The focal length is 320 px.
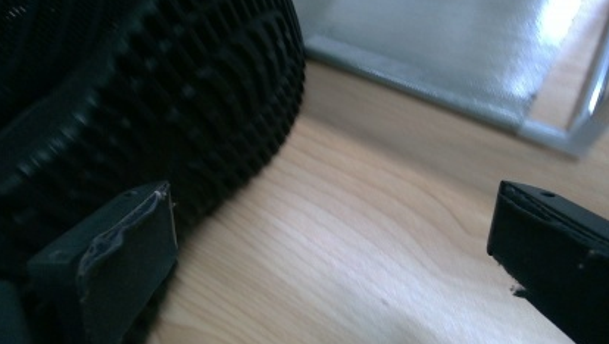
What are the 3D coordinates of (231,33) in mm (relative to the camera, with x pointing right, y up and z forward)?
(-33, 63, 145)

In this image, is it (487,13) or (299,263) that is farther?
(487,13)

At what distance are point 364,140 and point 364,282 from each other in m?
0.089

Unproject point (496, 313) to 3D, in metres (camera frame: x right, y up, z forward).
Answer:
(0.084, -0.062, 0.140)

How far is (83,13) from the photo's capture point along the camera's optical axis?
206 mm

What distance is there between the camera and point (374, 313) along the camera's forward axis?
14.4 centimetres

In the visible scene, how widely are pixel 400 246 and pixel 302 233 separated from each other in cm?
5.1

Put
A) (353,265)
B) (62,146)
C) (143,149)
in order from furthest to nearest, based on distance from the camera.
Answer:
1. (353,265)
2. (143,149)
3. (62,146)

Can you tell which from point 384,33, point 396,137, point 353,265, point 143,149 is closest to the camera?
point 143,149

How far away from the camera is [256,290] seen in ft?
0.509

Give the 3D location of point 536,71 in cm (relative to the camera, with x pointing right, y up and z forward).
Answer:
(16.3, 7.1, 22.3)

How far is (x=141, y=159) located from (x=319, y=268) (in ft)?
0.312

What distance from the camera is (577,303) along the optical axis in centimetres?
6.4

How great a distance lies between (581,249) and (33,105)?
263mm

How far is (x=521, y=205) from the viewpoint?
7.6 centimetres

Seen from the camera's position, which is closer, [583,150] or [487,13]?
[583,150]

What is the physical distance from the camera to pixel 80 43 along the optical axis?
0.207 meters

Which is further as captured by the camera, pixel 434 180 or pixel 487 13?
pixel 487 13

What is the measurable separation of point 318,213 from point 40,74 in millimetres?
191

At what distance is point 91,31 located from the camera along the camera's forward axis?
211 mm

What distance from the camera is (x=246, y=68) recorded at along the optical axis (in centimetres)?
15.8

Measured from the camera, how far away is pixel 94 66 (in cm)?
10.7

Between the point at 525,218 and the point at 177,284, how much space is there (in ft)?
0.497
